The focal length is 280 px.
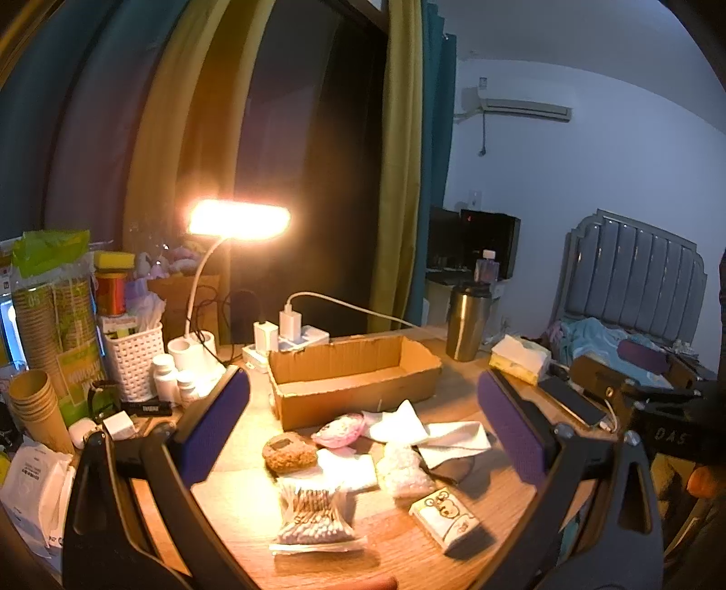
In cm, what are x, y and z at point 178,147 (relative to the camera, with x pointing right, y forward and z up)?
(-37.7, 42.3, 30.2)

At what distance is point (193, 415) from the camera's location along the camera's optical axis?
7.0 centimetres

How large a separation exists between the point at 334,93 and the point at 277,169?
50.6 cm

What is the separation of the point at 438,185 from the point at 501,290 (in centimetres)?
90.0

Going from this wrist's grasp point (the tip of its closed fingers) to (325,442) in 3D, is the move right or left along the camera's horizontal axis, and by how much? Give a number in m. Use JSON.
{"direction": "left", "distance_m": 0.042}

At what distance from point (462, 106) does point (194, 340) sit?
2574 mm

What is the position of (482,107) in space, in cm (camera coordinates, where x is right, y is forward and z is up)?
(104.5, 181.8, 159.1)

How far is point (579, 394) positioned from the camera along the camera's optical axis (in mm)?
402

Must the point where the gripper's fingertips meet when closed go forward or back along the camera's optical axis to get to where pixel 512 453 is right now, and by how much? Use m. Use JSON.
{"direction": "back", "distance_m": 0.058}

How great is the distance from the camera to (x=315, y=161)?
1.038 meters

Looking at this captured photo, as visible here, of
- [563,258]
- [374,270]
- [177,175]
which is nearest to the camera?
[177,175]

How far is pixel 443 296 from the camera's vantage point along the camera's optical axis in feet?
4.557

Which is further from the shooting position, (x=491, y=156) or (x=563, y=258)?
(x=491, y=156)

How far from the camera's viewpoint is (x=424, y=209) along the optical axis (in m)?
1.211

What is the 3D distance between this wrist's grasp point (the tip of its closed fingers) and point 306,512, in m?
0.188

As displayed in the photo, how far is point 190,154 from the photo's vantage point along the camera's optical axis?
1.622ft

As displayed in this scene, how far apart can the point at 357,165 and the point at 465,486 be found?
3.946 ft

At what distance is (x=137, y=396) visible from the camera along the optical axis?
29.9cm

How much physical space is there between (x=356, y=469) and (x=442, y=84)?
2.072 metres

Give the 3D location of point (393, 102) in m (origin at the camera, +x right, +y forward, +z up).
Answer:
(0.136, 0.958, 0.801)

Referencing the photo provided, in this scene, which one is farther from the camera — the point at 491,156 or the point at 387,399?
the point at 491,156

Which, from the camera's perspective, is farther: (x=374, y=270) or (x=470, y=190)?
(x=470, y=190)

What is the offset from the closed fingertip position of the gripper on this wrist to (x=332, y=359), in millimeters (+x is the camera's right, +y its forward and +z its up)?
(-49, 343, -81)

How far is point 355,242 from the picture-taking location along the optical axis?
1.178 meters

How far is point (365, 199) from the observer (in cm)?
114.4

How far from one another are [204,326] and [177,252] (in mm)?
155

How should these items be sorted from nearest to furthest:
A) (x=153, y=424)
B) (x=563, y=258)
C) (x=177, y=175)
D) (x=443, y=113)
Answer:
1. (x=153, y=424)
2. (x=177, y=175)
3. (x=443, y=113)
4. (x=563, y=258)
